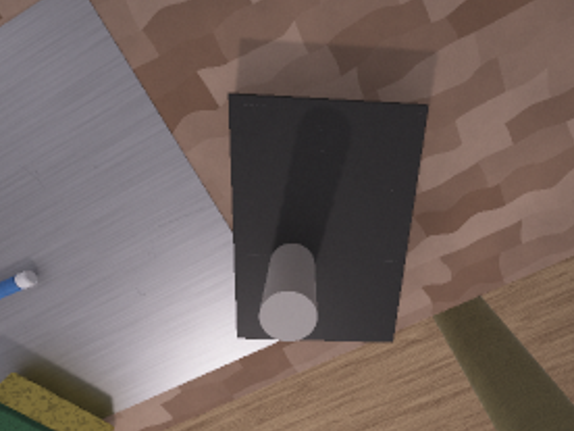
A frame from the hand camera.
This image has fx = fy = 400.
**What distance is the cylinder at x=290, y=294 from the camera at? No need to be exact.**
It's 20 cm away.

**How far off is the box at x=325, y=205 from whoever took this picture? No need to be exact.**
Around 26 cm.

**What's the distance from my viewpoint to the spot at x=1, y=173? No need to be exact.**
Approximately 29 cm.

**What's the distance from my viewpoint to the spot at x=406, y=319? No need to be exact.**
Depth: 31 cm.

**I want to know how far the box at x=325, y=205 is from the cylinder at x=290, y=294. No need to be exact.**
It comes to 8 cm.

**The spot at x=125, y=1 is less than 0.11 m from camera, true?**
no

